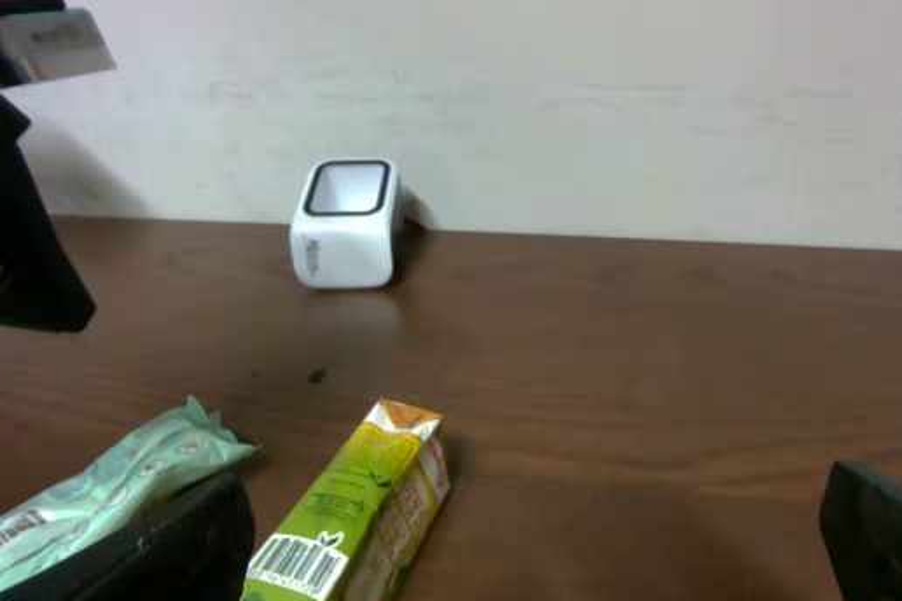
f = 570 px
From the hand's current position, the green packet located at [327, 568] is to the left.
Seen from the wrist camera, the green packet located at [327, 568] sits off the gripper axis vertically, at 10 cm down.
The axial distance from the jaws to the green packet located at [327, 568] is 8 cm.
